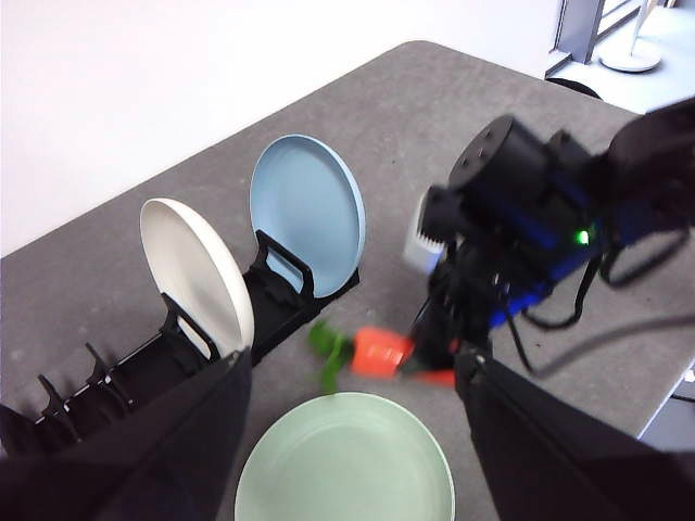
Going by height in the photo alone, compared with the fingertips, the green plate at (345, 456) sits lower.
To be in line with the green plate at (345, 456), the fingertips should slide 0.010 meters left.
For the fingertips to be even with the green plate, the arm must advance 0.282 meters.
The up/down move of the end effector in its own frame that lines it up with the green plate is 0.287 meters down.
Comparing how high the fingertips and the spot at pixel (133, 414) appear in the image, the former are higher.
